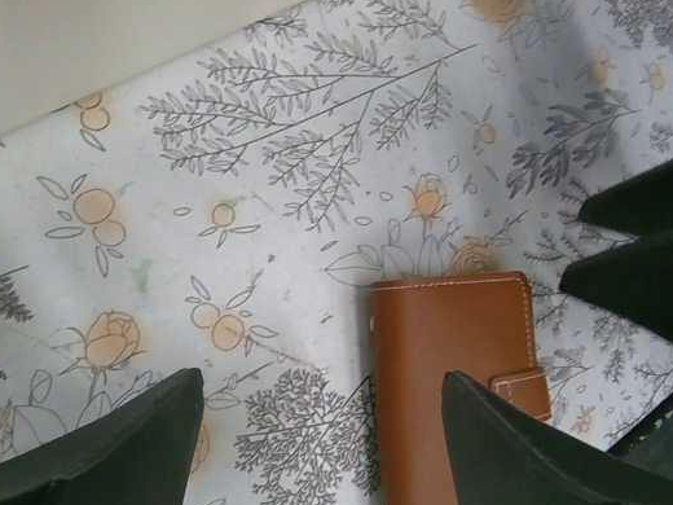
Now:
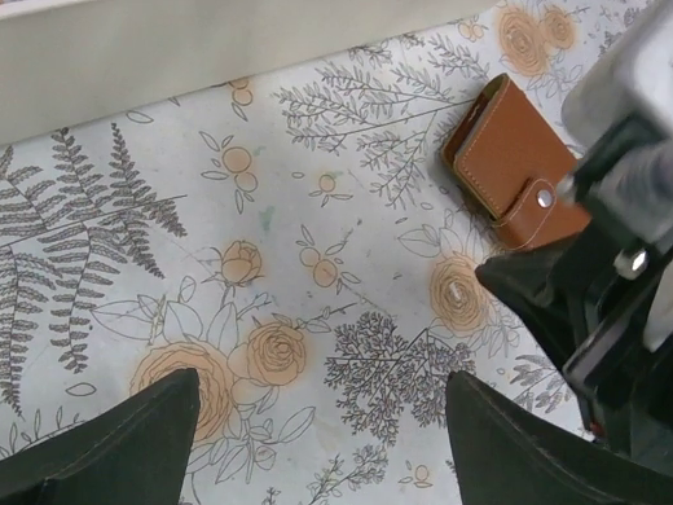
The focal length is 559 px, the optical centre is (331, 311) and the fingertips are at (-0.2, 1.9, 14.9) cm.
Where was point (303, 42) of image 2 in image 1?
[177, 29]
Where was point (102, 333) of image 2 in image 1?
out of view
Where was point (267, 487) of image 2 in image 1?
out of view
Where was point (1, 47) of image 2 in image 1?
out of view
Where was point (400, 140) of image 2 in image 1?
[323, 139]
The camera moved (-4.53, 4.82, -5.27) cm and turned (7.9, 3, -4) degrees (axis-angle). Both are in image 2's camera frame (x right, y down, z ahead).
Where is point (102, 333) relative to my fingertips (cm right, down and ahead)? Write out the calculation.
Same point in image 1: out of view, so can't triangulate
Estimated depth ≈ 19.7 cm
Right of the camera = (x - centre x) · depth / focal length = (102 - 331) · 19.7 / 559 = -8.1 cm
Down from the camera = (y - centre y) · depth / focal length = (333 - 311) · 19.7 / 559 = 0.8 cm
Offset = (right, down, depth) - fingertips = (-8.1, 0.8, 19.7) - (-0.2, 1.9, 14.9) = (-7.9, -1.1, 4.8) cm
Between the fingers? no
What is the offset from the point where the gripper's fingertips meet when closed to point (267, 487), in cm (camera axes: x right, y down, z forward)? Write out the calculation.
Same point in image 1: out of view, so can't triangulate
Estimated depth ≈ 21.9 cm
Right of the camera = (x - centre x) · depth / focal length = (267 - 331) · 21.9 / 559 = -2.5 cm
Down from the camera = (y - centre y) · depth / focal length = (487 - 311) · 21.9 / 559 = 6.9 cm
Offset = (right, down, depth) - fingertips = (-2.5, 6.9, 21.9) - (-0.2, 1.9, 14.9) = (-2.3, 5.0, 7.0) cm
Between the fingers? no
